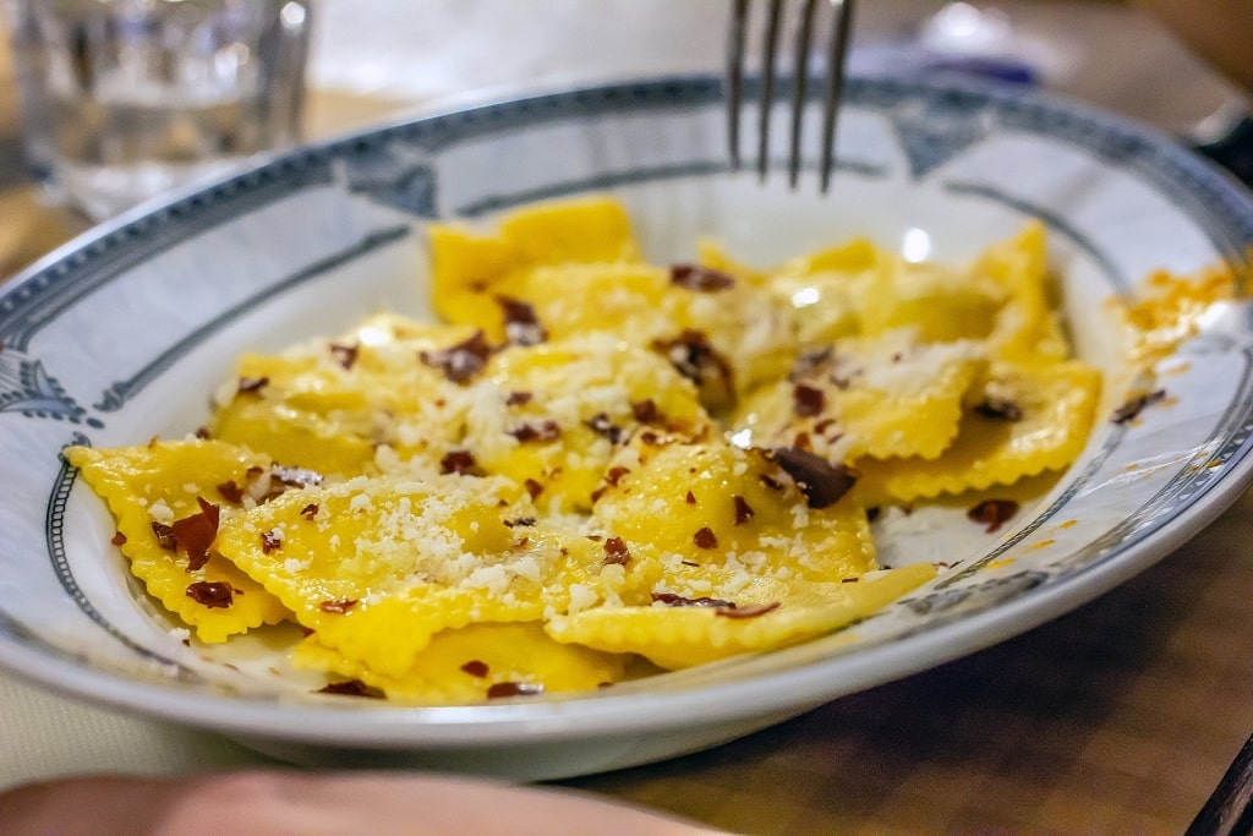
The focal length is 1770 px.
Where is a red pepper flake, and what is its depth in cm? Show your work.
Position in the image: (815, 475)
Opposite edges: (770, 452), (846, 492)
Apparent size = √((846 − 770)² + (492 − 452)²) = 86 px
Physical size ≈ 1.6 cm
Depth = focal length × physical size ÷ apparent size = 1770 × 1.6 ÷ 86 = 32.9 cm
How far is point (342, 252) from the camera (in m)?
0.399
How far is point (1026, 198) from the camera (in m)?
0.416
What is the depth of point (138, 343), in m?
0.347
